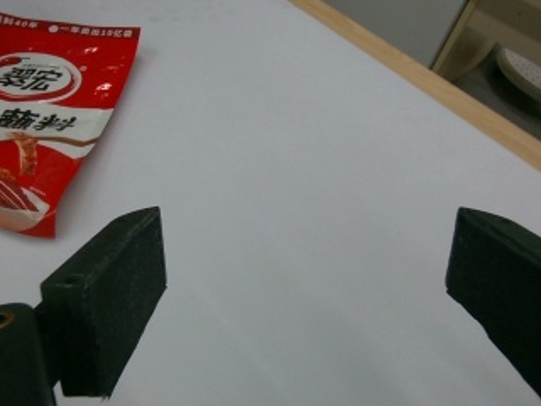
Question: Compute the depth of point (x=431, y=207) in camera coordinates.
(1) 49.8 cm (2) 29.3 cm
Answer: 2

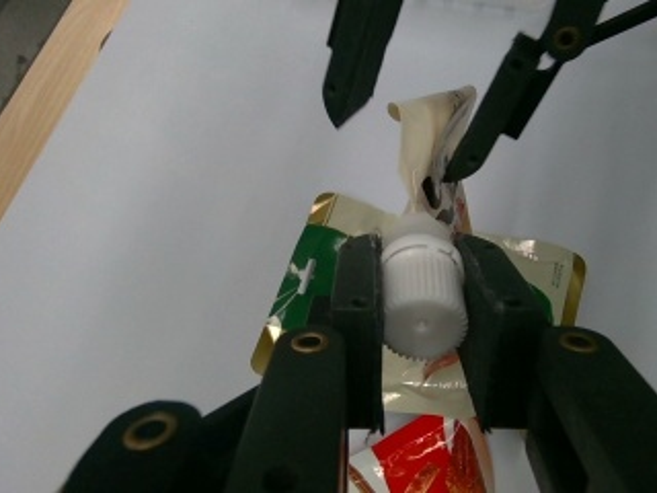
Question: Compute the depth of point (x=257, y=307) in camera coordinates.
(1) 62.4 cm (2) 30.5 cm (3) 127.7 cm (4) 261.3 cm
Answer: 2

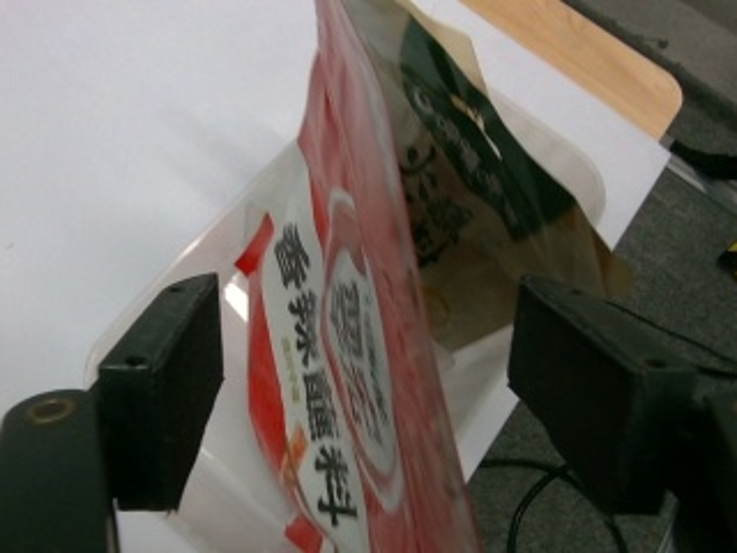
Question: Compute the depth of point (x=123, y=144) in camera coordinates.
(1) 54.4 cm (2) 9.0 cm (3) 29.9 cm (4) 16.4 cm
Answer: 3

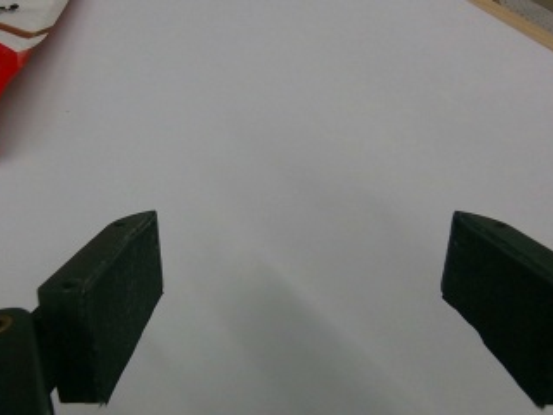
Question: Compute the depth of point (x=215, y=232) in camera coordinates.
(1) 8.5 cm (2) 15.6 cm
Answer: 2

